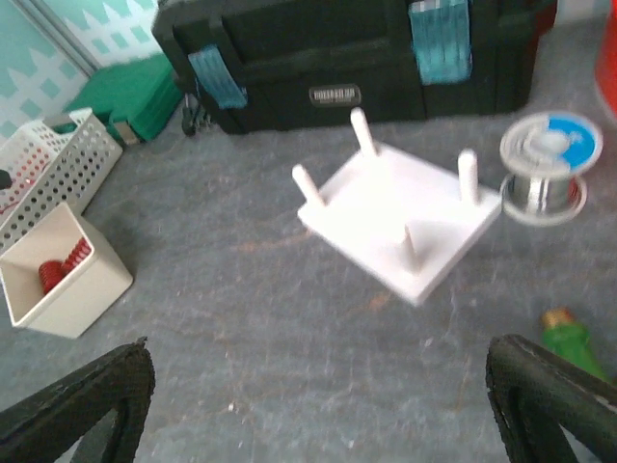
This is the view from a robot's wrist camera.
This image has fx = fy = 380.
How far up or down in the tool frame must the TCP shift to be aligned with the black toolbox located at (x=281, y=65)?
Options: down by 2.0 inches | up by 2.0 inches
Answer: up by 2.0 inches
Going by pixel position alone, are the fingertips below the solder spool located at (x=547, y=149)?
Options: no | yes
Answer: yes
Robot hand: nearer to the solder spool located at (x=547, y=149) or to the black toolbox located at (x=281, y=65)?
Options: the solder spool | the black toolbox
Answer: the solder spool
